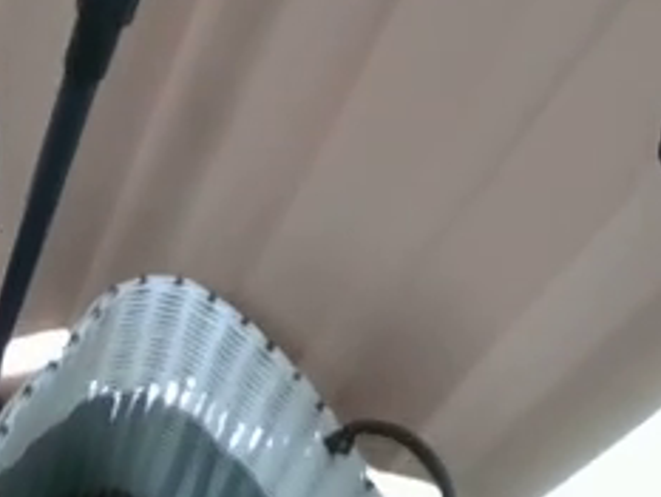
What depth would a depth sensor at the camera report for pixel (x=202, y=197)? Report lengths in centimetres.
101.0

Can you estimate how far pixel (x=500, y=211) is from pixel (x=120, y=381)? Report lengths in centimetres.
44.4

What's the depth of pixel (x=500, y=211) in this frame? Report lengths in centimetres.
101.9

From the camera's point of view, is pixel (x=120, y=381) or pixel (x=321, y=356) farther away?
pixel (x=321, y=356)

